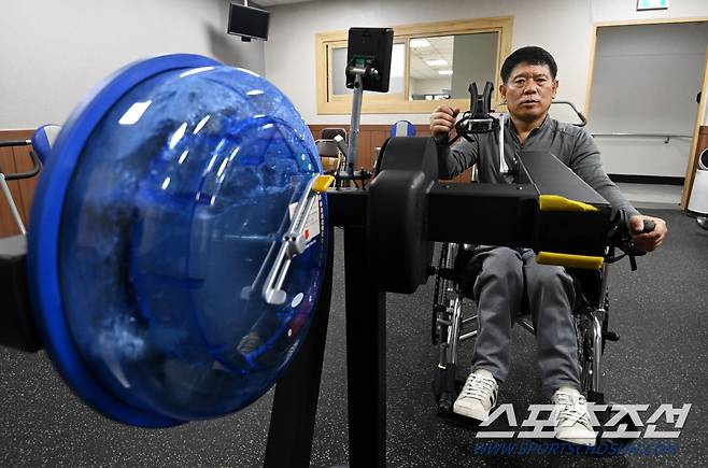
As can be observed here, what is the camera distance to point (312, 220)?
0.49 m

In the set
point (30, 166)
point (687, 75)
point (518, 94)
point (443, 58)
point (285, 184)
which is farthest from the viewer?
point (443, 58)

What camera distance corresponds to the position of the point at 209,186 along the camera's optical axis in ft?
1.29

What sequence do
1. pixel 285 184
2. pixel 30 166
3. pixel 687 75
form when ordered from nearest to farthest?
pixel 285 184 < pixel 30 166 < pixel 687 75

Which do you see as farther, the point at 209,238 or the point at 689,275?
the point at 689,275

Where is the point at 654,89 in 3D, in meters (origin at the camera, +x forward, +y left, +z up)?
(6.37, -4.46, 2.14)

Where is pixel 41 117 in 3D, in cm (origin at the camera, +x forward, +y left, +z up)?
(336, 244, 91)

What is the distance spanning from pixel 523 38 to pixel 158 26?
12.8 feet

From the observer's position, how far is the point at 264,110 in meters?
0.47

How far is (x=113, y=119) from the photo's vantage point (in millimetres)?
354

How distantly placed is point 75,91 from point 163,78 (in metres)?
3.96

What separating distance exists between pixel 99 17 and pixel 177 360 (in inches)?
173

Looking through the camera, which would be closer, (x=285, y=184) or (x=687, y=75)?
(x=285, y=184)

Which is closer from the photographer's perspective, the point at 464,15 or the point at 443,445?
the point at 443,445

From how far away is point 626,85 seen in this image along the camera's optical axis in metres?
6.49

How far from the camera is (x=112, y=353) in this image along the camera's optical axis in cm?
35

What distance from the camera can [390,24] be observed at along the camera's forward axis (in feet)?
17.4

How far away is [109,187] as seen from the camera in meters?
0.34

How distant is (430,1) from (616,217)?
17.7 feet

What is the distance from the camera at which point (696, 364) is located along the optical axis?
1.69m

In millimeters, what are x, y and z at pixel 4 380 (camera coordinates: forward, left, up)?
(1629, 1325, -555)

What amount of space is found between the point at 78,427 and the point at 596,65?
7682mm

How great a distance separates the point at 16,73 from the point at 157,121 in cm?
374
